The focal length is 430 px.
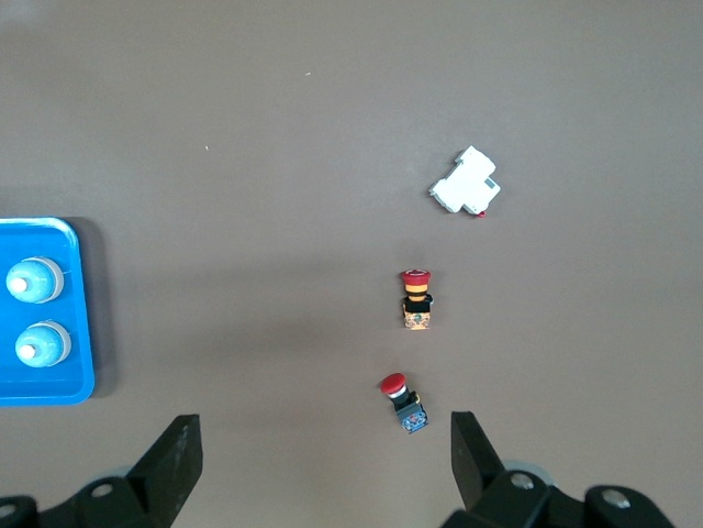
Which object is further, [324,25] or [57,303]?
[57,303]

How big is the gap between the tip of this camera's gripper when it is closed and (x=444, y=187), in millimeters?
429

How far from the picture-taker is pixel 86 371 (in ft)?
1.92

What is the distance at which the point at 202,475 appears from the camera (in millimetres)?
639

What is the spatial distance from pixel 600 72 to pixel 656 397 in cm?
46.1

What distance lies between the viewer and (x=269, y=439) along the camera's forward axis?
24.74 inches

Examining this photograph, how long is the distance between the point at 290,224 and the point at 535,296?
0.35 m

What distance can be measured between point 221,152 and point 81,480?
541 mm

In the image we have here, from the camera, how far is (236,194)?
57.9cm

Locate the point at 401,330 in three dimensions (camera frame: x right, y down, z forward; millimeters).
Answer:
(67, 91, 601)

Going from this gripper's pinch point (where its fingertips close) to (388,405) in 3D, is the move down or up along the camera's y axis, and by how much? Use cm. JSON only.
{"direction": "down", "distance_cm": 14.3}

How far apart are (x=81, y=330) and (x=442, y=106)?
0.57 meters

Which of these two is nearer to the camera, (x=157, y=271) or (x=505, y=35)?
(x=505, y=35)

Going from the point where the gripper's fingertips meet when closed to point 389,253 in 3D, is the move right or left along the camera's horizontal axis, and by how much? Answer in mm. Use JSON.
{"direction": "right", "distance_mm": 59}

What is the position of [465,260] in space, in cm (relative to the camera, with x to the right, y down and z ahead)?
(15.3, -0.8, 58.6)

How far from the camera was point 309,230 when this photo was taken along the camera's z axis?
1.917 feet

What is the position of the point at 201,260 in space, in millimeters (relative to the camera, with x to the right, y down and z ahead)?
(-213, -8, 593)

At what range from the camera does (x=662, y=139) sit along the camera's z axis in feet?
1.83

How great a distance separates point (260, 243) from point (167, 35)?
0.30 meters

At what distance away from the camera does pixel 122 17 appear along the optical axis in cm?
55.0

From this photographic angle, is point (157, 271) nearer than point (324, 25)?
No

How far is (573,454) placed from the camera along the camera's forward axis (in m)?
0.62

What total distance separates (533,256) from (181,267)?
488mm

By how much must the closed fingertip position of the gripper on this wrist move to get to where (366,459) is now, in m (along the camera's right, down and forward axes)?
(0.029, 0.228, 0.466)

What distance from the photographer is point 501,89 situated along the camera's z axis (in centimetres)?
55.3
